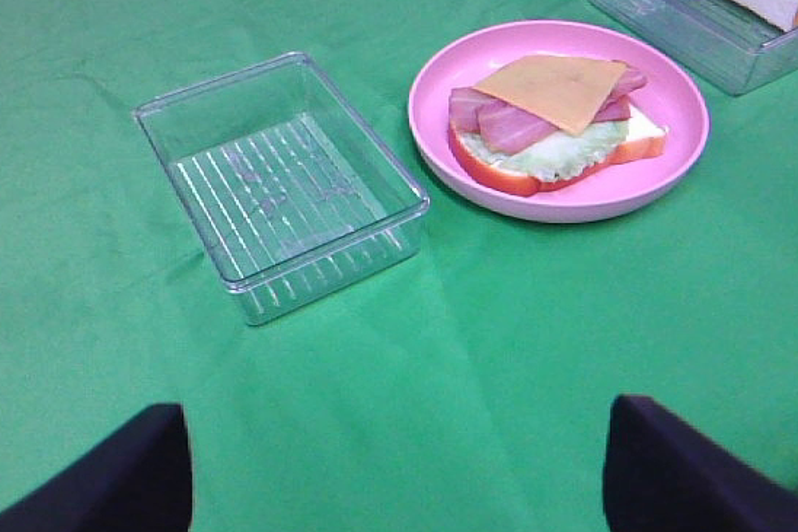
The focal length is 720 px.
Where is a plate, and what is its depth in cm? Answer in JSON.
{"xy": [619, 190], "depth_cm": 49.5}
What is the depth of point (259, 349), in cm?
42.6
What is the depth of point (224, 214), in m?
0.499
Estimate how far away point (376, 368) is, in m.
0.415
